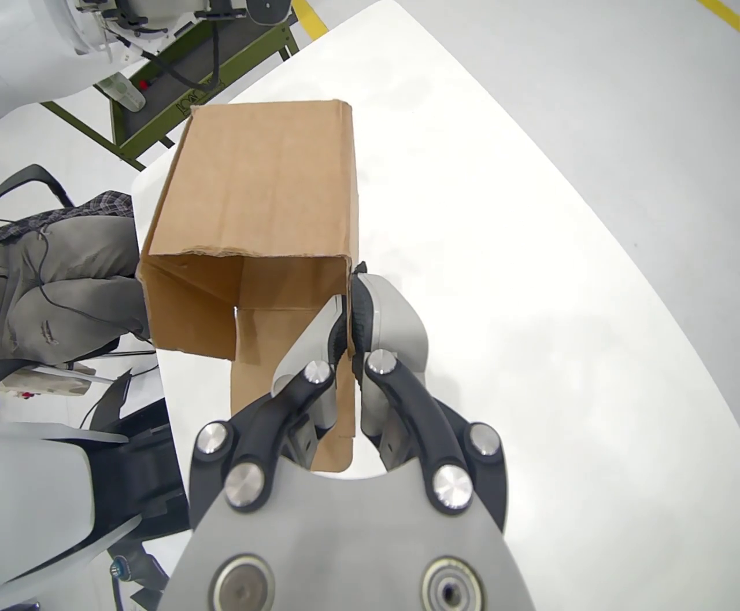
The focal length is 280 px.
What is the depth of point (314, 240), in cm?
10.8
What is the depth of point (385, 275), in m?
0.340
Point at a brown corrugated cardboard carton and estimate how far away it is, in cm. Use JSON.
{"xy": [252, 232], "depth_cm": 11.0}
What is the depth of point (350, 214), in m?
0.114
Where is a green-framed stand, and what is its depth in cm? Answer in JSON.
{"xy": [245, 43], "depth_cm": 80.5}
